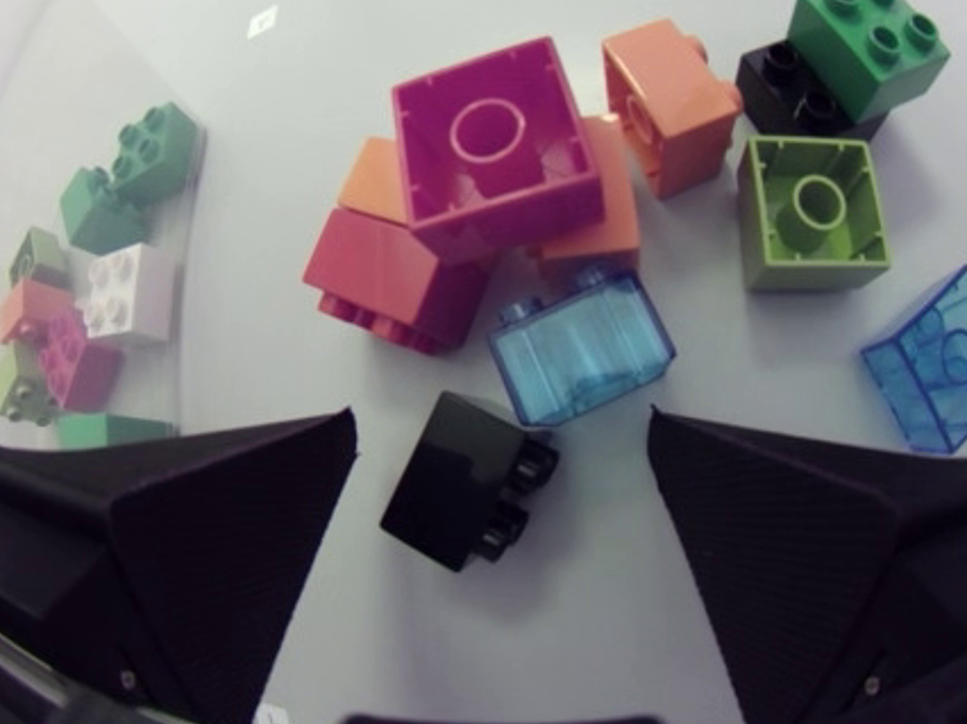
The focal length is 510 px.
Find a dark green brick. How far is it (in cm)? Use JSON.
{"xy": [868, 39], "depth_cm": 8.3}
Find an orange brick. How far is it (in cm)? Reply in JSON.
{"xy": [670, 100], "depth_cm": 10.1}
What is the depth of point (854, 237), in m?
0.103
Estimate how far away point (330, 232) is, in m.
0.113
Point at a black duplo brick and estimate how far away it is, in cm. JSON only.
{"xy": [473, 480], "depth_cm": 9.1}
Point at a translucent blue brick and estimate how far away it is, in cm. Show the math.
Position in the image: (579, 350)
Endpoints: (504, 385), (654, 309)
Size in the image = √((654 - 504)² + (385 - 309)²) = 168 px
Physical size ≈ 3.2 cm
Distance = focal length · physical size / size in the image = 510 · 3.2 / 168 = 9.7 cm
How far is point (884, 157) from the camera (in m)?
0.114
